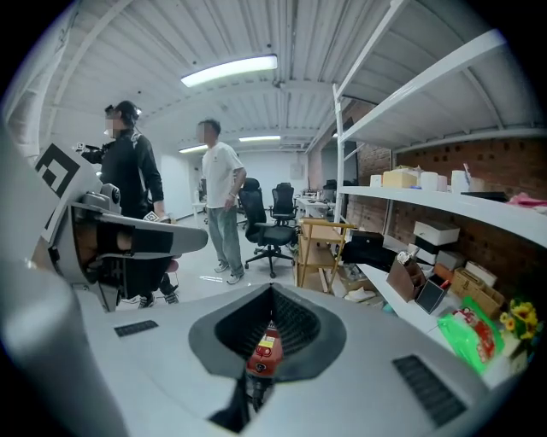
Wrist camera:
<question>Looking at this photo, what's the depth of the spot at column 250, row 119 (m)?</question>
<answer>2.89 metres.</answer>
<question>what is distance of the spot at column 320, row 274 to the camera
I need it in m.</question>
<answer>1.35 metres.</answer>
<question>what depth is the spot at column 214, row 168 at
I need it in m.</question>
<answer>1.10 metres.</answer>
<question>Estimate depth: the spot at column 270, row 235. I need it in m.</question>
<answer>1.49 metres.</answer>
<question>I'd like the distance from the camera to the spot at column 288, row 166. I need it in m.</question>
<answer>4.77 metres.</answer>
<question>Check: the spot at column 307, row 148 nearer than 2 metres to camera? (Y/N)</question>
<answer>N.</answer>
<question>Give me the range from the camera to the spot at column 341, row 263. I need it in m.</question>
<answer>1.03 metres.</answer>
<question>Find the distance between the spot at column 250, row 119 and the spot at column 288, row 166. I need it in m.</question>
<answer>2.30 metres.</answer>
